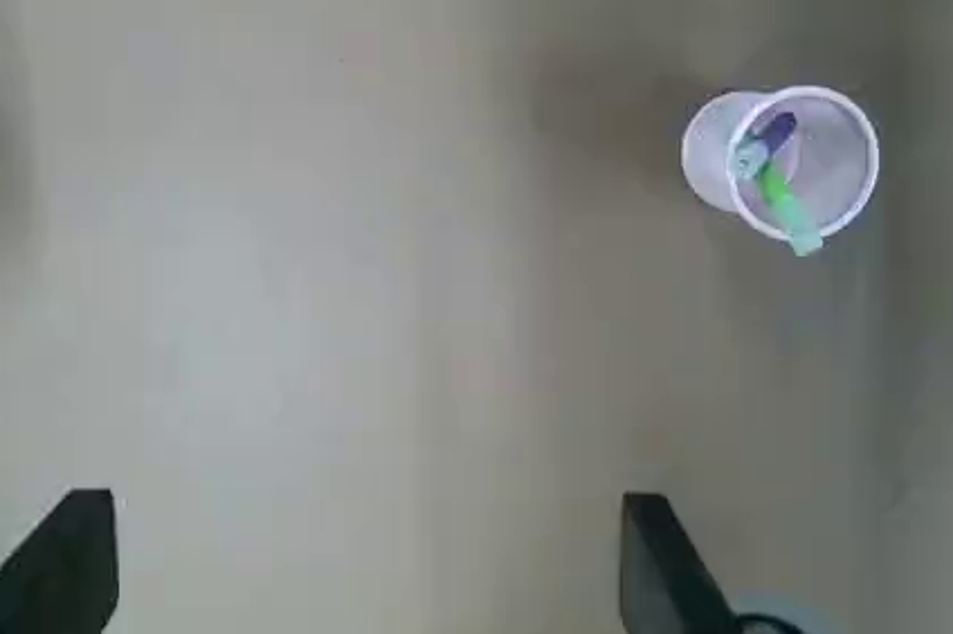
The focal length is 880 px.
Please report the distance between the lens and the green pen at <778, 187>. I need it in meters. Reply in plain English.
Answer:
0.532m or so.
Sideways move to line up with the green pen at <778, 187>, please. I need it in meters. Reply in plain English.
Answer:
For the green pen at <778, 187>: 0.221m right.
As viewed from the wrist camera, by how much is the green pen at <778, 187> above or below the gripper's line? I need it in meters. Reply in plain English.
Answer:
0.025m up in the tool frame.
